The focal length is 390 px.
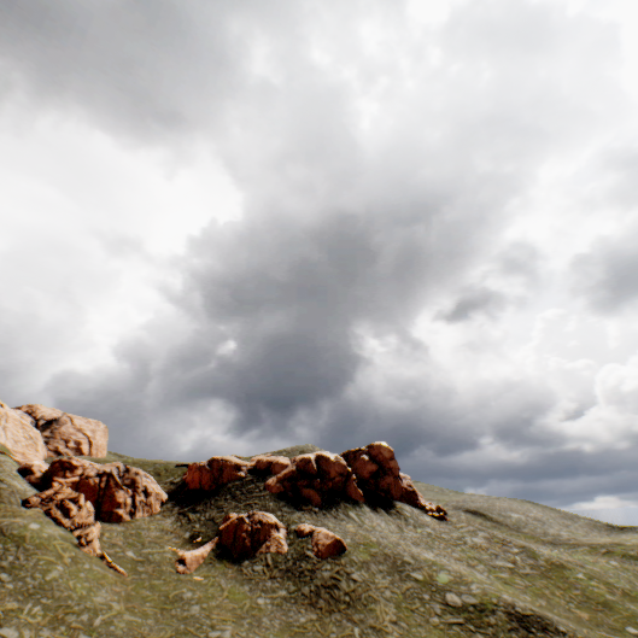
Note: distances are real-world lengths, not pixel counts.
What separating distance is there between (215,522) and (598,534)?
67.3m

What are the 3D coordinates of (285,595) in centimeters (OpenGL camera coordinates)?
(-269, -2147, -3138)

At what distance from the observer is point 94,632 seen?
2400 centimetres

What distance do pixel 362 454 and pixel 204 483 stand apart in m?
21.8

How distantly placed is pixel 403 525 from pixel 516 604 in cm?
1596

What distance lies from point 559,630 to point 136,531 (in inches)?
1436

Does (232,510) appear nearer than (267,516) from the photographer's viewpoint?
No

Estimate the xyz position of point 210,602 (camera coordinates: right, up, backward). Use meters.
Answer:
(-8.07, -20.94, -29.76)

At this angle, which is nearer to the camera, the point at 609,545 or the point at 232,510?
the point at 232,510

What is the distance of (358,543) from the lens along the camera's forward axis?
37.9 meters

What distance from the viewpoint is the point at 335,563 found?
34203 millimetres

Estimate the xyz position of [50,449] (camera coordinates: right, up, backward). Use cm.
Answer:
(-4572, -2221, -6617)

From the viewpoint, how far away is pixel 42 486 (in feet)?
133

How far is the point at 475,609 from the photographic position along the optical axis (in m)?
31.8

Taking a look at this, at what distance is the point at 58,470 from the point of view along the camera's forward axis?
41401 mm

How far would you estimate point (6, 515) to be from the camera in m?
30.7

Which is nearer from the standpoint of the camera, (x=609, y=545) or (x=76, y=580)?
(x=76, y=580)

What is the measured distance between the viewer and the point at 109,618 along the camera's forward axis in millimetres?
25311

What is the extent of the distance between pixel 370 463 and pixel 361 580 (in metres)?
22.6

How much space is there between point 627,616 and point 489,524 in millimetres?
33108

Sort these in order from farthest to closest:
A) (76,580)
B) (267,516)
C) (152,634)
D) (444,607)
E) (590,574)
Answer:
(590,574) → (267,516) → (444,607) → (76,580) → (152,634)

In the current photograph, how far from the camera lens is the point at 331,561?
34.5 m

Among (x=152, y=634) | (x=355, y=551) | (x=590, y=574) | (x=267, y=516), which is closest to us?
(x=152, y=634)
